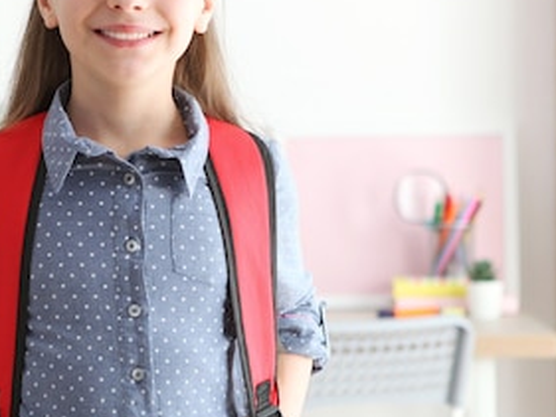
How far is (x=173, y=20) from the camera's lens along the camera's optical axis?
135cm

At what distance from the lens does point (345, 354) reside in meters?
2.67

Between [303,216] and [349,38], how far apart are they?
1.22 feet

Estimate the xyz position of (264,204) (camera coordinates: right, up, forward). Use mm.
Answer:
(-12, 3, 1424)

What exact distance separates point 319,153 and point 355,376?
741 mm

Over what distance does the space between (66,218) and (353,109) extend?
2012mm

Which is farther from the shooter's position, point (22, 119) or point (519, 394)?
point (519, 394)

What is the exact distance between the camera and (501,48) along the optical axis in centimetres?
333

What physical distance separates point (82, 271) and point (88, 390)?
10 centimetres

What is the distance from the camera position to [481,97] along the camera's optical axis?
3340 mm

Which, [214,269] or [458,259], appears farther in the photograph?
[458,259]

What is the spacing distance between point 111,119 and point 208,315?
19cm

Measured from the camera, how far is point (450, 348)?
274 centimetres

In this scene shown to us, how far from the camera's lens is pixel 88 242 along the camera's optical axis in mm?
1350

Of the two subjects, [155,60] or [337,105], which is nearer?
[155,60]

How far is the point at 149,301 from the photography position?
4.41 feet

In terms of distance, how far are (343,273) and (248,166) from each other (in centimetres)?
191

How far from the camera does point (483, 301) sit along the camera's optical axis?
10.3 ft

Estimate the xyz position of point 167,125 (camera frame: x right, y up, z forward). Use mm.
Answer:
(-97, 73, 1430)

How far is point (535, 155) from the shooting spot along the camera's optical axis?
132 inches

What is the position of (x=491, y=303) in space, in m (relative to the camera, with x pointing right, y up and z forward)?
(0.40, -0.18, 3.13)
